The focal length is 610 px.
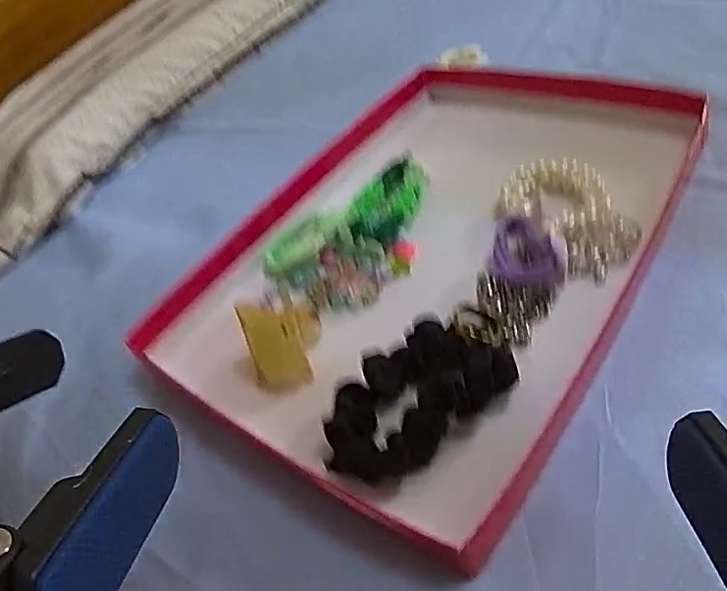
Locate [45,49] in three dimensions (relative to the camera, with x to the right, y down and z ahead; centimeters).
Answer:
(-51.3, -37.1, 80.3)

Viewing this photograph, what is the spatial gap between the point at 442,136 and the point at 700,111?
16.8 centimetres

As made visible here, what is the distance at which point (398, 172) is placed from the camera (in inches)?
13.74

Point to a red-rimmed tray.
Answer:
(676,166)

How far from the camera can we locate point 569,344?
0.246m

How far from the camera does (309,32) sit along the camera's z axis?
62.2 cm

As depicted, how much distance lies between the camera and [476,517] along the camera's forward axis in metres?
0.207

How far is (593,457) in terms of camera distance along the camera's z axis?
206 mm

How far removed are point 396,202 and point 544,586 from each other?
0.216 metres

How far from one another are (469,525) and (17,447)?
277 millimetres

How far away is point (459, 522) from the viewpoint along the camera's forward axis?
0.207 meters

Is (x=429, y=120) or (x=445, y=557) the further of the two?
(x=429, y=120)

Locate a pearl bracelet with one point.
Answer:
(553, 185)

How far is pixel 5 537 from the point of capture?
73 mm

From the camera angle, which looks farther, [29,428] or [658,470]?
[29,428]

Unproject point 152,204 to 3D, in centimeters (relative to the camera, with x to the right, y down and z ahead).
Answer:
(-17.3, -7.1, 47.0)

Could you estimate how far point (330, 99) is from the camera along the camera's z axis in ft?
1.601

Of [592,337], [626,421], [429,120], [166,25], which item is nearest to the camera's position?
[626,421]

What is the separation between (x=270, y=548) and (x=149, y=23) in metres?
0.727

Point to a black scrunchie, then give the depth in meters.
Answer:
(421, 402), 0.224 meters
